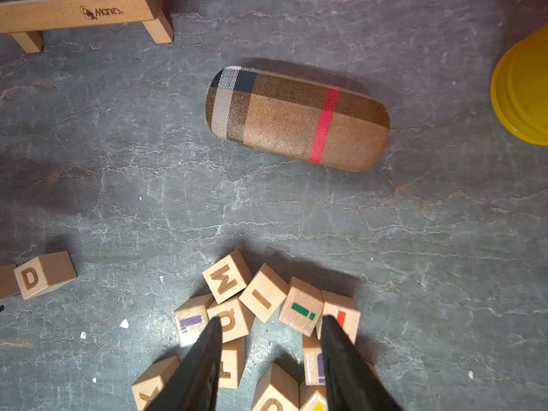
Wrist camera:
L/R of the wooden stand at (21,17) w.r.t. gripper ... Left.
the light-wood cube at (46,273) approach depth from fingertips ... 10.6cm.
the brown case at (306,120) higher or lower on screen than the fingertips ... Higher.
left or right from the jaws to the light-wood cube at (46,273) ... Left.
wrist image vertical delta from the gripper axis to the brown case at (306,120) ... 5.9cm up.
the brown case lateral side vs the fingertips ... Right.
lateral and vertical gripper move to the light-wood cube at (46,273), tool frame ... 21.7cm left / 6.9cm down.
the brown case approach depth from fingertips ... 13.5cm.
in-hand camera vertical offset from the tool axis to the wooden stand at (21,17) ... 13.3cm up.
